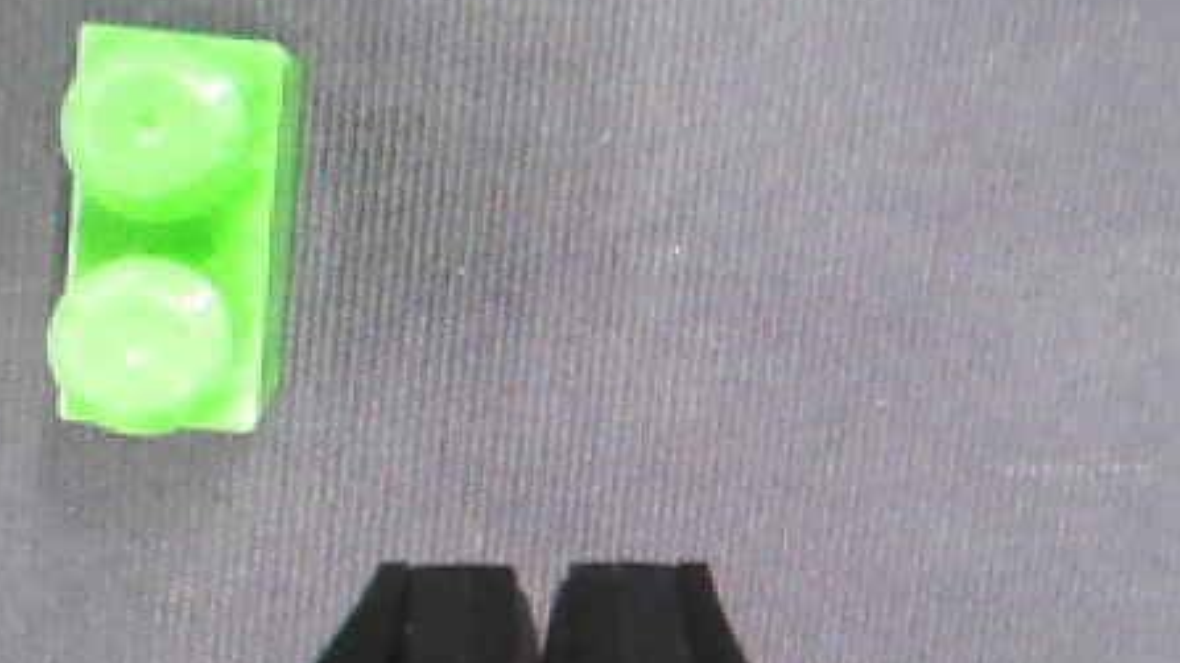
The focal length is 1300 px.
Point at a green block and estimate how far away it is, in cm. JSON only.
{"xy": [183, 146], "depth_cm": 19.3}
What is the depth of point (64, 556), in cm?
24.2
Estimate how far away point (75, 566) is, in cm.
24.2
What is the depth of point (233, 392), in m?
0.206
